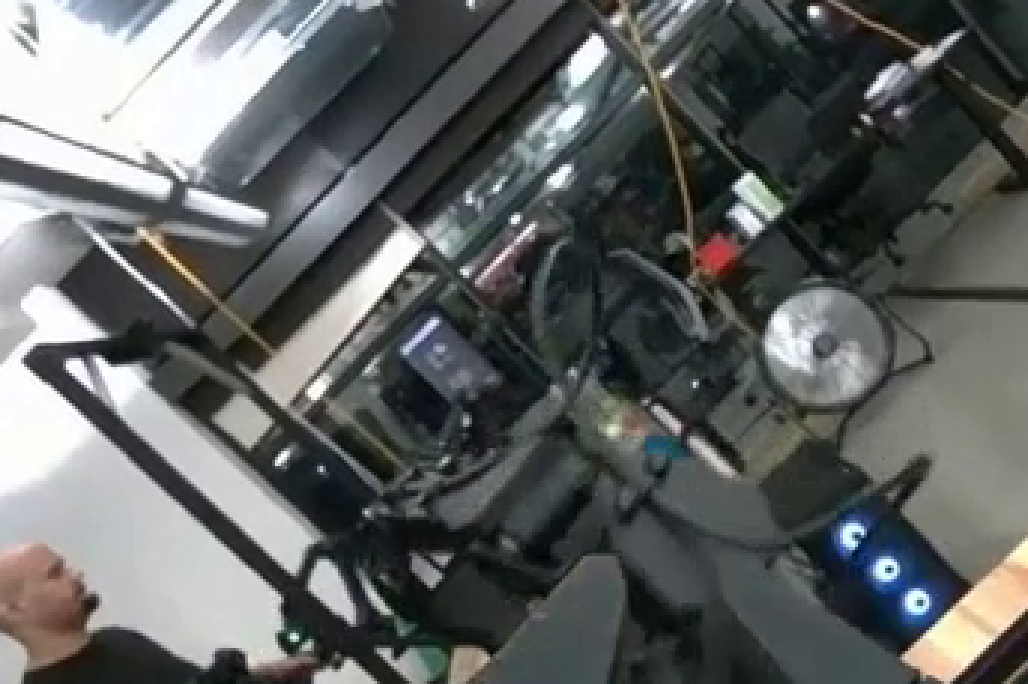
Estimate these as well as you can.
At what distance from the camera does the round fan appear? roughly 376 cm
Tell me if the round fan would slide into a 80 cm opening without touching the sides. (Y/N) Y
